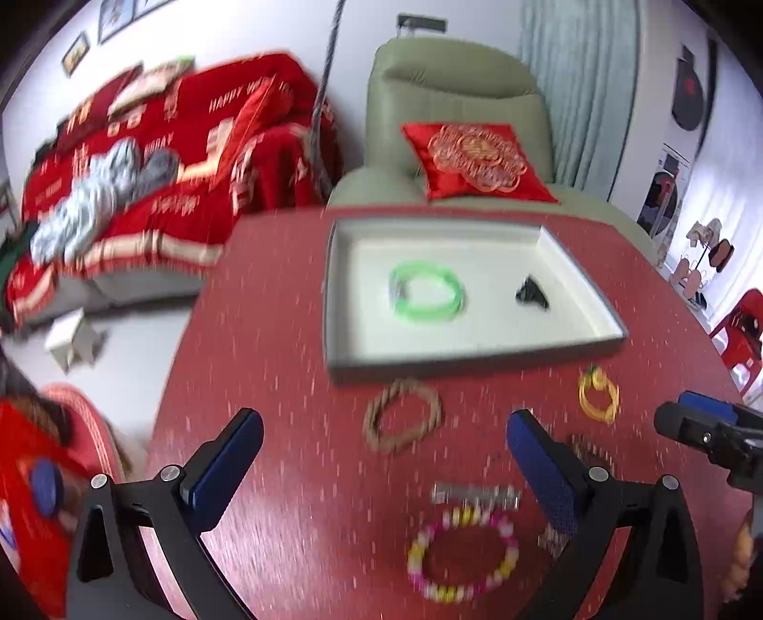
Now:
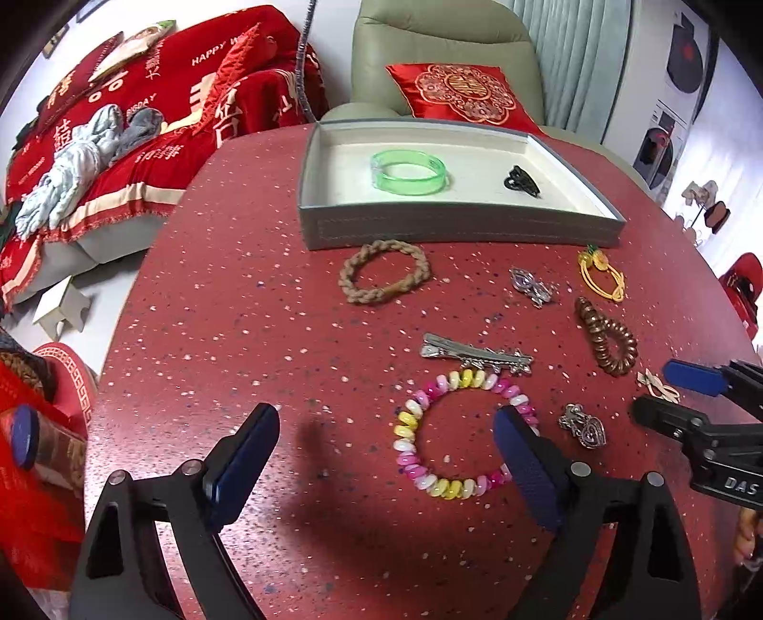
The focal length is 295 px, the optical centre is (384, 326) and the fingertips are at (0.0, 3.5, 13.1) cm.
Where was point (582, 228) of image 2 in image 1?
[586, 350]
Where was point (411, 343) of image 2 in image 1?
[423, 487]
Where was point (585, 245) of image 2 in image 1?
[587, 361]
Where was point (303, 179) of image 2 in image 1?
[325, 306]
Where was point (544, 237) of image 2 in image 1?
[548, 364]
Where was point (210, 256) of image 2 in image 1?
[238, 379]
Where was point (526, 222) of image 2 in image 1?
[532, 355]
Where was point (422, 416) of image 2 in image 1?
[428, 548]
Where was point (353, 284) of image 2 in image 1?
[375, 433]
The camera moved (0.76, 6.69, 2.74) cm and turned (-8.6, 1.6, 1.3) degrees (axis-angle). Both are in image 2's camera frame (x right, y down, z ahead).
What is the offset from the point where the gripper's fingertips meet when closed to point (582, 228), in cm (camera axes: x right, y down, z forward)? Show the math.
In image 1: (586, 350)
Lens distortion: too large to triangulate
Depth ≈ 19.7 cm
Right of the camera ≈ 16.7 cm
Down from the camera ≈ -8.2 cm
Offset = (right, down, depth) − fingertips = (16.7, -8.2, 19.7) − (0.0, 3.5, 13.1) = (16.7, -11.7, 6.6) cm
Would the fingertips close on that exact spot? no
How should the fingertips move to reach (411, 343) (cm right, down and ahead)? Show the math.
In image 1: (423, 487)
Lens distortion: too large to triangulate
Depth ≈ 15.4 cm
Right of the camera = (x − centre x) × depth ÷ focal length = (411 − 384) × 15.4 ÷ 295 = 1.4 cm
Down from the camera = (y − centre y) × depth ÷ focal length = (343 − 326) × 15.4 ÷ 295 = 0.9 cm
Offset = (right, down, depth) − fingertips = (1.4, 0.9, 15.4) − (0.0, 3.5, 13.1) = (1.4, -2.6, 2.3) cm
Would the fingertips close on that exact spot? no
